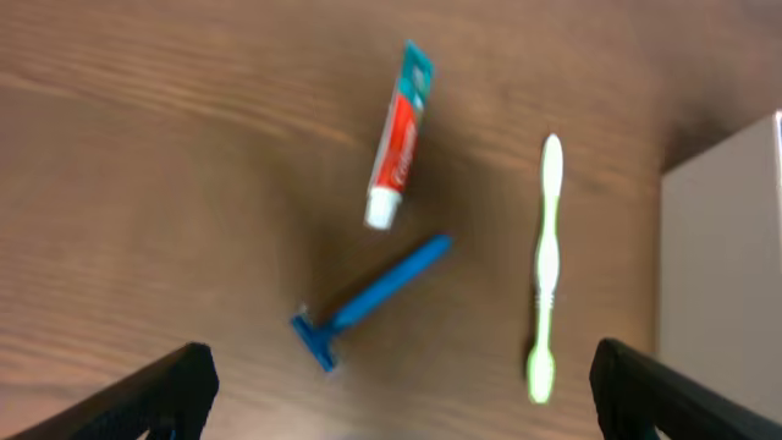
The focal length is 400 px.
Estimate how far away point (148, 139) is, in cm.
28.5
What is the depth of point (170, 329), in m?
0.247
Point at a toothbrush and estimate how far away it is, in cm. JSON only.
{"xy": [546, 256], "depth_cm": 27.8}
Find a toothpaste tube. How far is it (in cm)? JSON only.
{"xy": [413, 81], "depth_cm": 29.6}
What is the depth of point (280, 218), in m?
0.275
